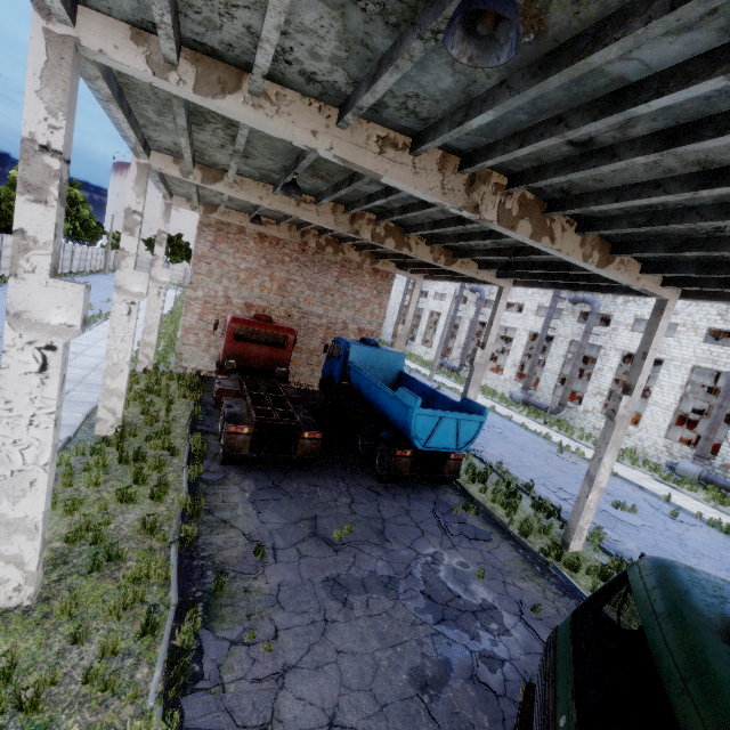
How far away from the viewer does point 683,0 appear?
2533 mm

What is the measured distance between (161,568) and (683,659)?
23.4 ft

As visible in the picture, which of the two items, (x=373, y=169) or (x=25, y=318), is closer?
(x=25, y=318)

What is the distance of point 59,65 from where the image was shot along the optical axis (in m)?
4.18

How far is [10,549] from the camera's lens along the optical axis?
5.20m

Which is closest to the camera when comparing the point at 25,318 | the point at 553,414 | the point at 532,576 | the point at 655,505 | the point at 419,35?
the point at 419,35

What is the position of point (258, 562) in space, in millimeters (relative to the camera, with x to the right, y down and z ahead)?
(-2147, 3984, 7348)

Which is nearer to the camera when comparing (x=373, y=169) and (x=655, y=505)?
(x=373, y=169)

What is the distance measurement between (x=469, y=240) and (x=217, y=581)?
34.3 ft

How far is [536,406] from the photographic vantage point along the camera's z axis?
32.3m

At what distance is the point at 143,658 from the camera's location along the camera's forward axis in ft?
16.9

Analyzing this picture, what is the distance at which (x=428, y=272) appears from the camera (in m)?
19.1

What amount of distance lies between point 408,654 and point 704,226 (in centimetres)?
858

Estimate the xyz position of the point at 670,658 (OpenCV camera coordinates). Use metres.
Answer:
(2.40, 2.31, 2.87)

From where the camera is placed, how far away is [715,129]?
13.2ft

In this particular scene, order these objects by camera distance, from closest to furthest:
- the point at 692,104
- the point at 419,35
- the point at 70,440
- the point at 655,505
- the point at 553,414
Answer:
the point at 419,35
the point at 692,104
the point at 70,440
the point at 655,505
the point at 553,414

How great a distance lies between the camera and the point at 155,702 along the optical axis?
4.69 metres

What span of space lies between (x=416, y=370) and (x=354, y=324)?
18093 millimetres

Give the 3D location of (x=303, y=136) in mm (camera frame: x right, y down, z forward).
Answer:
(-891, -3341, 5332)

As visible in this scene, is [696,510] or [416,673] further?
[696,510]

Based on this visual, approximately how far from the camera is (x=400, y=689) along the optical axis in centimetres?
562

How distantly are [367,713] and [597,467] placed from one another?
8.62 meters

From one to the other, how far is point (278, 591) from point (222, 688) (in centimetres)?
185
